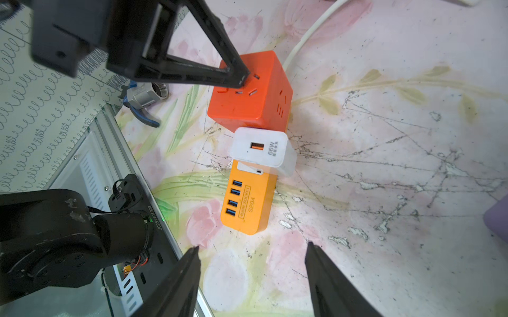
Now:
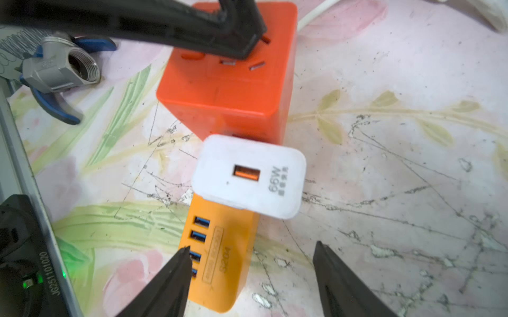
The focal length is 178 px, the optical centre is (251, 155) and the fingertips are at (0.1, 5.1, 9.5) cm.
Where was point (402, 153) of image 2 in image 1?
[384, 114]
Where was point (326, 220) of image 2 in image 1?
[327, 168]
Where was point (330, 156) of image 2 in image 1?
[329, 124]
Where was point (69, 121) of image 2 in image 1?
[154, 125]
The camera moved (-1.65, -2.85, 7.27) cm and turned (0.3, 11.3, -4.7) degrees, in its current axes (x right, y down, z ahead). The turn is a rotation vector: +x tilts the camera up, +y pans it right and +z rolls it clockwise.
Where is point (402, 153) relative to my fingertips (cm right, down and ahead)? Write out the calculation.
In image 1: (384, 114)
Lens distortion: small
With the camera's turn undone = (384, 114) rotated by (-0.3, -11.3, 4.7) degrees = (338, 128)
Parallax in x = 338 − 402 = -64 px
Pixels from centre = 338 − 251 = 87 px
Depth = (focal length × move right − pixels from centre × move ahead) ÷ parallax = (178 × (-1.65) − 87 × 7.27) ÷ (-64) = (-293.7 − 632.49) ÷ (-64) = -926.19 ÷ (-64) = 14.5 cm
Right of the camera = (x − centre x) × depth ÷ focal length = (402 − 251) × 14.5 ÷ 178 = 12.3 cm
Down from the camera = (y − centre y) × depth ÷ focal length = (153 − 155) × 14.5 ÷ 178 = -0.2 cm
From the fingertips = (right, down, depth) − fingertips = (12.3, -0.2, 14.5) − (0.1, 5.1, 9.5) = (12.2, -5.3, 5.0) cm
Between the fingers? no
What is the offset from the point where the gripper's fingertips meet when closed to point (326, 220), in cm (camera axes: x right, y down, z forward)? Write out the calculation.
In image 1: (327, 168)
Lens distortion: small
With the camera's turn undone = (327, 168) rotated by (-0.3, -11.3, 4.7) degrees = (287, 173)
Parallax in y = 173 − 220 = -47 px
Pixels from centre = 173 − 155 = 18 px
Depth = (focal length × move down − pixels from centre × move ahead) ÷ parallax = (178 × (-2.85) − 18 × 7.27) ÷ (-47) = (-507.3 − 130.86) ÷ (-47) = -638.16 ÷ (-47) = 13.6 cm
Right of the camera ≈ 5.8 cm
Down from the camera ≈ 4.6 cm
From the fingertips = (right, down, depth) − fingertips = (5.8, 4.6, 13.6) − (0.1, 5.1, 9.5) = (5.7, -0.5, 4.1) cm
Between the fingers? no
